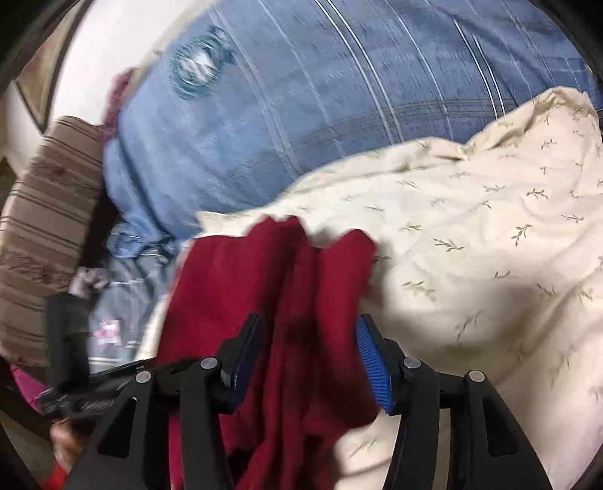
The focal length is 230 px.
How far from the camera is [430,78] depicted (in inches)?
7.56

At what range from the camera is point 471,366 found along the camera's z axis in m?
0.102

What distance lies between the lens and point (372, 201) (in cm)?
26.0

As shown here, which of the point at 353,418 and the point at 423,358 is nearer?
the point at 353,418

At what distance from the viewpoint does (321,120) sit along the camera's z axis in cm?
28.0

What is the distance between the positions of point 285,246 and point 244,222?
0.230 m

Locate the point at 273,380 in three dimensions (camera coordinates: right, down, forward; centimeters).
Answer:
(-1.9, 6.9, 11.7)

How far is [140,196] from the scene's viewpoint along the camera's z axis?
1.578 ft

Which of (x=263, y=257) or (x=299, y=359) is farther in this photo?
(x=263, y=257)

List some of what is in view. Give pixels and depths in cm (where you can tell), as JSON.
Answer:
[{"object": "cream cover", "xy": [471, 245], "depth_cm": 15.4}, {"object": "brown striped cushion", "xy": [42, 207]}]

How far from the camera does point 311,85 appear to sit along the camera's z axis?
10.11 inches

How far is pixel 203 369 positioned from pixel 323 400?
7.4 cm

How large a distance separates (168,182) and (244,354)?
496 millimetres

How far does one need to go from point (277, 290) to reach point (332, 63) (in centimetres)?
29.9

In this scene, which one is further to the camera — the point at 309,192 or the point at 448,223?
the point at 309,192

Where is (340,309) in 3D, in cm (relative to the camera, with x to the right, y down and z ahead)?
(2.1, 3.1, 13.7)

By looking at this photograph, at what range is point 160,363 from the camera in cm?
18.8

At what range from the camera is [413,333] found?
0.142 m
